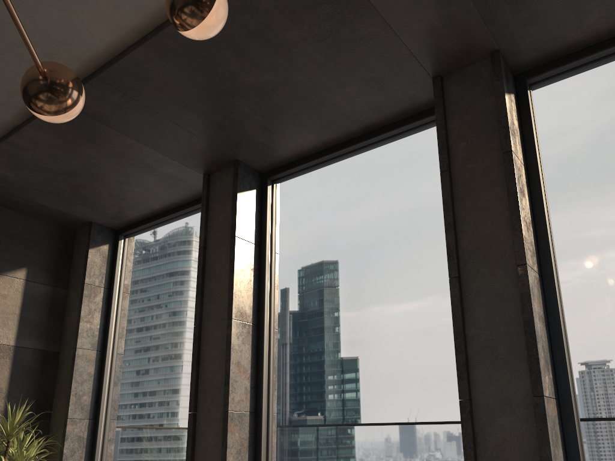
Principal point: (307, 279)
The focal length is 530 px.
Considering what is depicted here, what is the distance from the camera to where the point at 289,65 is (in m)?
2.94

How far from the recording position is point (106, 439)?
4.59m

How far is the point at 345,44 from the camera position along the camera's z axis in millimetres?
2776

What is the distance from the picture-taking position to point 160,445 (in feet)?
13.6

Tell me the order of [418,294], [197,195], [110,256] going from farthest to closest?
[110,256]
[197,195]
[418,294]

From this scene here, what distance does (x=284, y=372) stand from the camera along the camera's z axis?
356cm

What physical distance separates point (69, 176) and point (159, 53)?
1.74 metres

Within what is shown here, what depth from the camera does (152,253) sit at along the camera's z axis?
4.82 meters

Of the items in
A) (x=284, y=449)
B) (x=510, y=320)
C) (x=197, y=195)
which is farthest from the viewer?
(x=197, y=195)

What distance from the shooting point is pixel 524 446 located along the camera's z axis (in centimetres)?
231

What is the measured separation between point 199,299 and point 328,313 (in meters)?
0.98

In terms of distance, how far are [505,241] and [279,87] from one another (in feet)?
5.14

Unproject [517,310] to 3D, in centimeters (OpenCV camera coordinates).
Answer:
(98, 15, 247)

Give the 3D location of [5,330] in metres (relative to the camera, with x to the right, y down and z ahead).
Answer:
(-2.58, 0.44, 4.53)

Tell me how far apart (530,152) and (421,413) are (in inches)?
60.1

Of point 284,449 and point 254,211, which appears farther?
point 254,211

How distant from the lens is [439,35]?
2.72 m

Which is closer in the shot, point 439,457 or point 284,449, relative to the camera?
point 439,457

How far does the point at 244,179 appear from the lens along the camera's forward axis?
3924mm

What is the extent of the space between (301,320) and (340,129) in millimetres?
1309

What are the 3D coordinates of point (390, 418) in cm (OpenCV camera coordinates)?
(47, 79, 302)

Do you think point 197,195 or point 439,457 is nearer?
point 439,457

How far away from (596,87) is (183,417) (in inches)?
136
